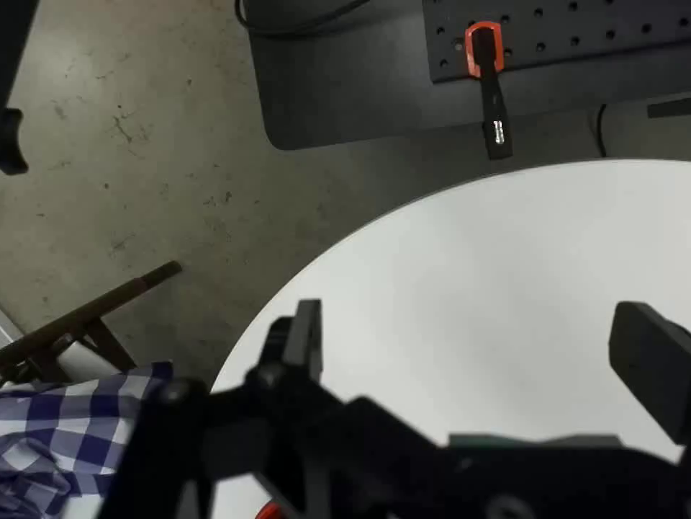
**I'm trying to figure out if the surface at (283, 389) or the surface at (532, 64) is closer to the camera. Which? Reply in plain English.**
The surface at (283, 389), by the look of it.

**At what distance from the camera does the surface at (549, 151) appear? No need to be exact. Reply in plain English.**
130 centimetres, roughly.

**When you look at this picture and think about how far things are from the camera, which would you say is nearer, the surface at (272, 107) or the surface at (371, 171)? Reply in plain English.**
The closer one is the surface at (272, 107).

**Along the viewing direction, how far away is the surface at (466, 386)? No need to be exact. Reply in plain English.**
I'd estimate 53 centimetres.

**What distance is the surface at (383, 54) from the camera at? No need to be exact. Reply in plain English.**
The surface at (383, 54) sits about 52 centimetres away.

**What distance separates the surface at (283, 389) from the surface at (466, 386)? No need to be exact. Reply in plain English.**
I'd say 45 centimetres.

